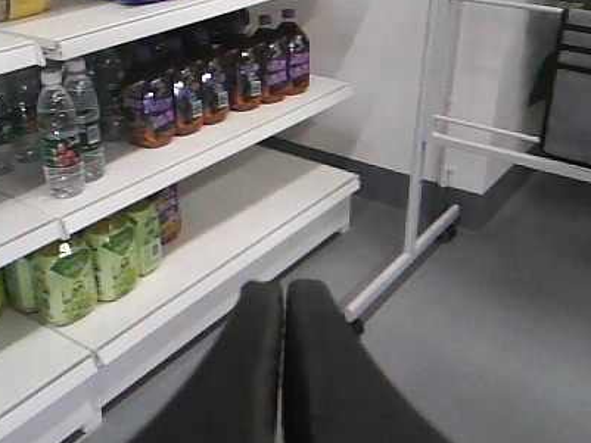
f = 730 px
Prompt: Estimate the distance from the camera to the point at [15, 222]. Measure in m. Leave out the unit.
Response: 1.21

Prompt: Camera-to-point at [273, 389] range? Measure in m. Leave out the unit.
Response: 0.09

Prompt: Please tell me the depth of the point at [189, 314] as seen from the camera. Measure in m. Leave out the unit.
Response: 1.54

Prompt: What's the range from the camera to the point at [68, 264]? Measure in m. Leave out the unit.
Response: 1.33

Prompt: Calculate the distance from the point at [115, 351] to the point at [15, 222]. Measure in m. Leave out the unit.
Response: 0.30

